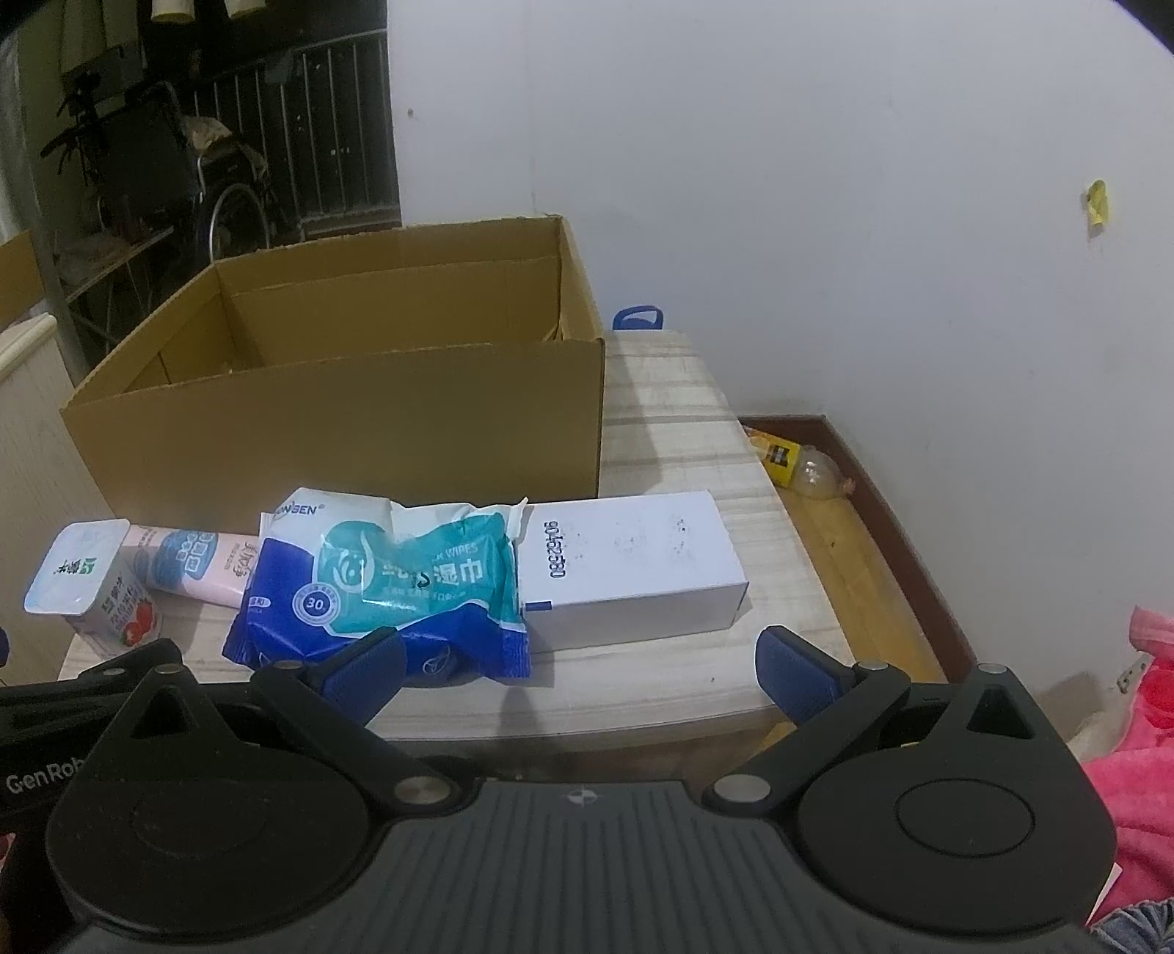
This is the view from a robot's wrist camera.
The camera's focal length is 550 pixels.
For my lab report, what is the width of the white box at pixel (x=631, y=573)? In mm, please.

I'd say 95 millimetres.

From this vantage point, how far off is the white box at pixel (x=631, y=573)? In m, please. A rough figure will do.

Close to 0.23 metres.

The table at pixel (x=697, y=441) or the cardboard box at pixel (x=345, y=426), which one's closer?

The cardboard box, it seems.

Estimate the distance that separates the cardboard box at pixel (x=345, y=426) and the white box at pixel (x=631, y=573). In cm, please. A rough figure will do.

Roughly 14 centimetres.

